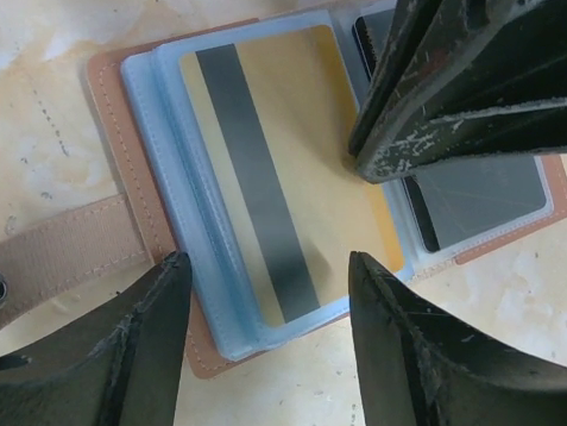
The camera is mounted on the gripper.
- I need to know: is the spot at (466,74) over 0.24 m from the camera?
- No
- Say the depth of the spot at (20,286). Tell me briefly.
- I'd estimate 0.143 m.
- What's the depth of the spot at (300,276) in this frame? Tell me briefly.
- Its depth is about 0.159 m.
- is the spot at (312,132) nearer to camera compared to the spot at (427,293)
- Yes
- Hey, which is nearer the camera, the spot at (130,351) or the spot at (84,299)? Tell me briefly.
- That's the spot at (130,351).
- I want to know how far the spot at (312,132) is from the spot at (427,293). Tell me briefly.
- Just about 0.075 m.
